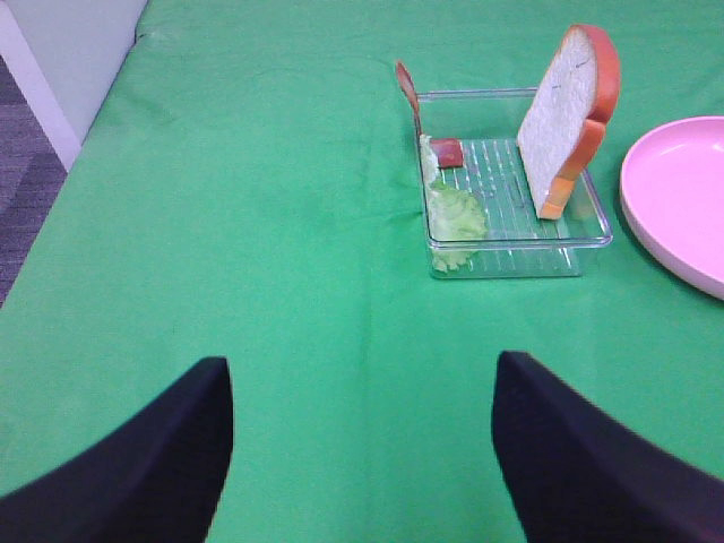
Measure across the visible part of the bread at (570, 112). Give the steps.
Physical size ~ 13.8 cm
Edges: (532, 196), (607, 34)
Size in pixels = sqrt((607 - 532)**2 + (196 - 34)**2) = 179 px
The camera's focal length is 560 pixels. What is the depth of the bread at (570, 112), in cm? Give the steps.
Distance = focal length * physical size / size in pixels = 560 * 13.8 / 179 = 43.2 cm
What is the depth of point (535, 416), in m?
0.097
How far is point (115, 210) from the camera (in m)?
0.501
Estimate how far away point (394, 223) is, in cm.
48.4
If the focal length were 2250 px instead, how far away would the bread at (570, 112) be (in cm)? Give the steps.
Distance = focal length * physical size / size in pixels = 2250 * 13.8 / 179 = 173.5 cm
